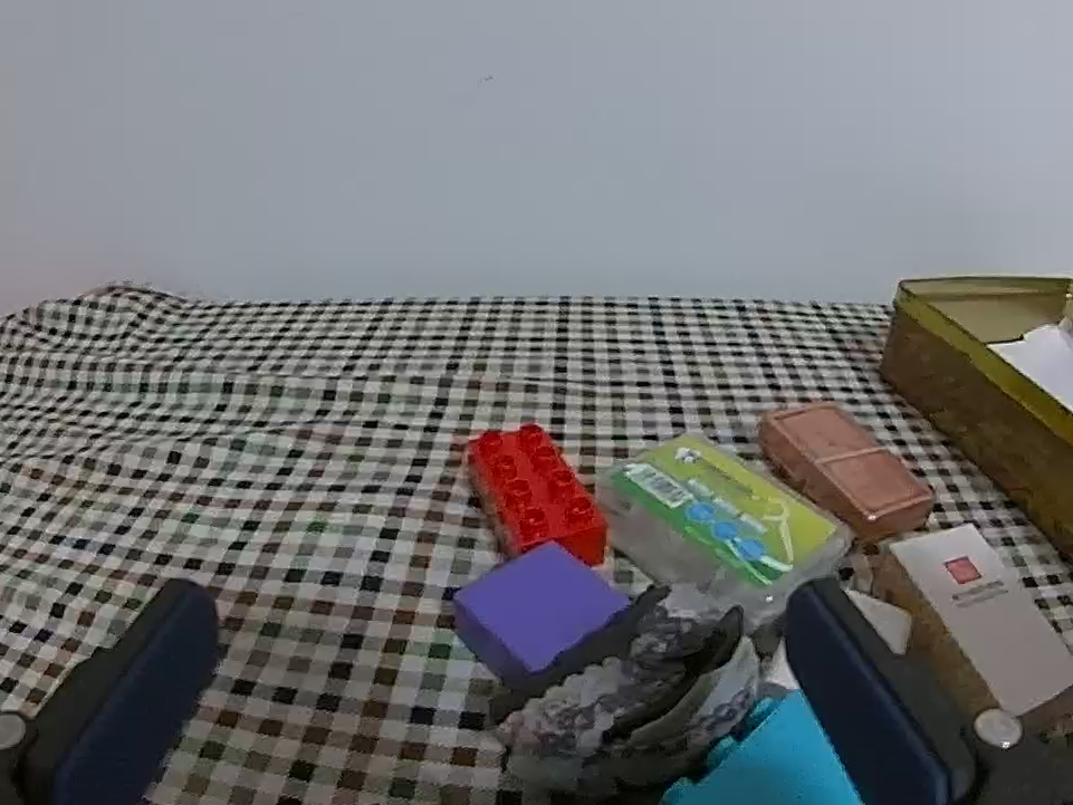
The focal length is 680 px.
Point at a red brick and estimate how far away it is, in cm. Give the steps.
Position in the image: (536, 492)
Endpoints: (490, 521), (581, 481)
Span in the image = sqrt((581 - 490)^2 + (521 - 481)^2) = 99 px
True span ≈ 3.5 cm
Depth = focal length * true span / span in the image = 680 * 3.5 / 99 = 24.0 cm
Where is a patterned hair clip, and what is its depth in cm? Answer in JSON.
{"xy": [631, 688], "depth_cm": 15.1}
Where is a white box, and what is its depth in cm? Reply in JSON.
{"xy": [983, 615], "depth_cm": 15.7}
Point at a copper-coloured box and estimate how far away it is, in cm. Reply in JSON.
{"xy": [845, 467], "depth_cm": 23.9}
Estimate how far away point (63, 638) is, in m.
0.193
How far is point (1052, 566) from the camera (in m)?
0.200
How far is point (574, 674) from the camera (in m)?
0.157
